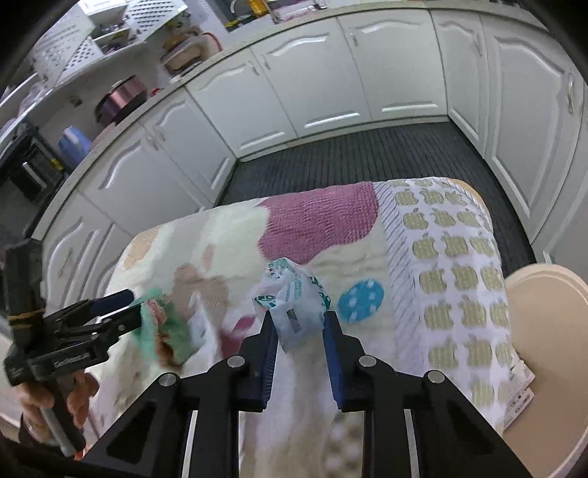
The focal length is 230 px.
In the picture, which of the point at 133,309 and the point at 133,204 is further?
the point at 133,204

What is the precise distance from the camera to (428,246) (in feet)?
0.466

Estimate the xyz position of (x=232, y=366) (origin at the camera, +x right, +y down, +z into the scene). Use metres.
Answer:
(-0.023, 0.037, 0.072)

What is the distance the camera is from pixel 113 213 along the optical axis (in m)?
0.623

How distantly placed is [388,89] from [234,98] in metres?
0.838

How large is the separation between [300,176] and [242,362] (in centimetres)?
112.4

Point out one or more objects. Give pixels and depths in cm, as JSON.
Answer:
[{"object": "blanket-covered table", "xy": [323, 221], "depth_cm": 19.2}, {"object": "cloth", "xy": [162, 327], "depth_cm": 15.4}]

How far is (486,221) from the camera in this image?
5.42 inches

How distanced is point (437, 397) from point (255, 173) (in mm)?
1389

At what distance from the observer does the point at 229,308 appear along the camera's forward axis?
19.0 cm

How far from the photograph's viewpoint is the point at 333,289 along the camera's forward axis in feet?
0.521

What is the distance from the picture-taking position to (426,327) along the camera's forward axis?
120 millimetres

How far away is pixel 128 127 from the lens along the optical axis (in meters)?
0.631

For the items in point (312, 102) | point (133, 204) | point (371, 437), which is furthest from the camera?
point (312, 102)

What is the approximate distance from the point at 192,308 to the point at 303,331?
14.3 cm

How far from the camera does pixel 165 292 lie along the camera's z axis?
0.789ft

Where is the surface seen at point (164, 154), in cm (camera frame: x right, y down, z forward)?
(-62.1, -50.5, 84.4)

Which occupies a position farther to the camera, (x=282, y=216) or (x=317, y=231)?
(x=282, y=216)
